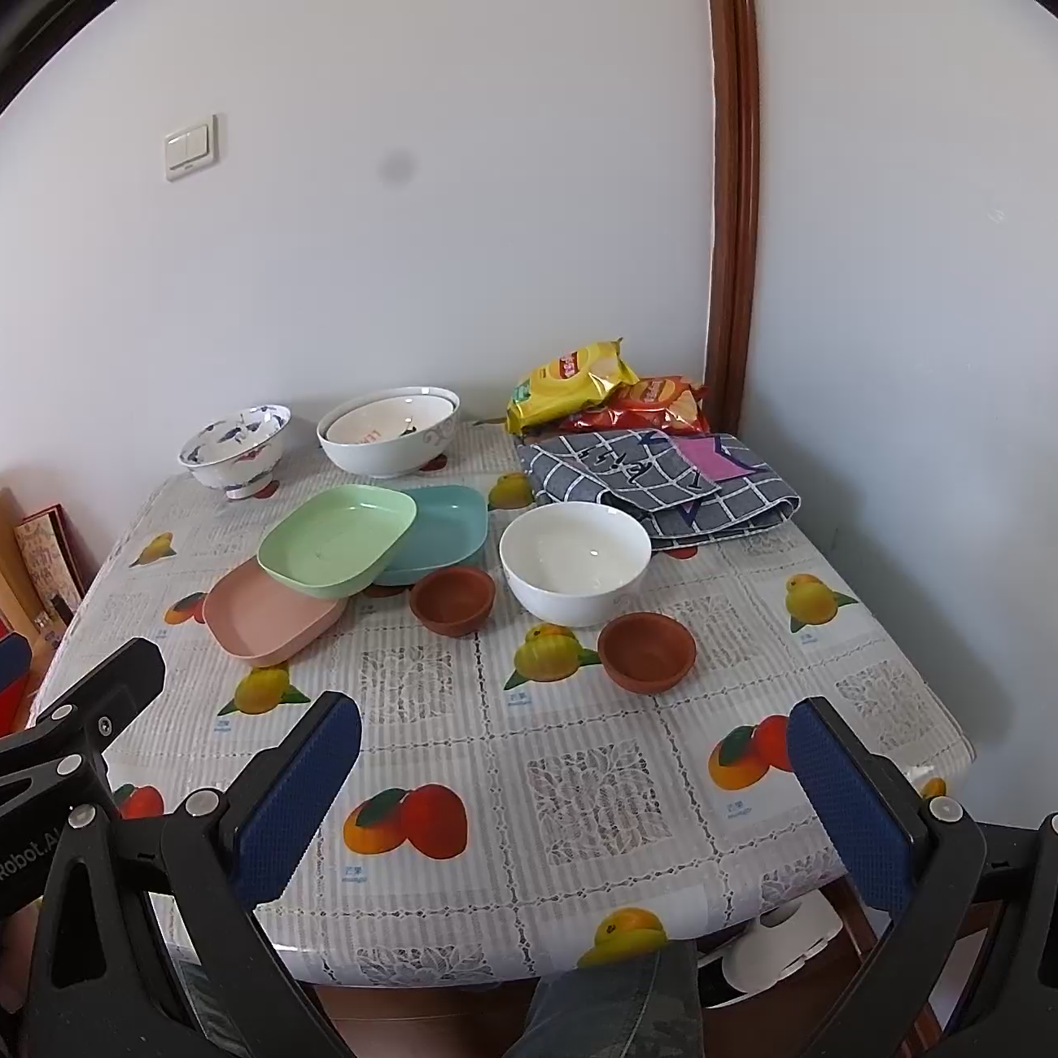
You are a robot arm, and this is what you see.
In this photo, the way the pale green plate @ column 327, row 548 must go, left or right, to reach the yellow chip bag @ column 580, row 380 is right.
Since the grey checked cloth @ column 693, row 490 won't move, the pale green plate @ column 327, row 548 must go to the right in the image to meet it.
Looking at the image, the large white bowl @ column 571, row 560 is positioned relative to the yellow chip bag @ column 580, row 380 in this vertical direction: down.
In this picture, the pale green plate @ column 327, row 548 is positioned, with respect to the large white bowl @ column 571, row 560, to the left.
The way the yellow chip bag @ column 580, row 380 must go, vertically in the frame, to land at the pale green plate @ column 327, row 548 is down.
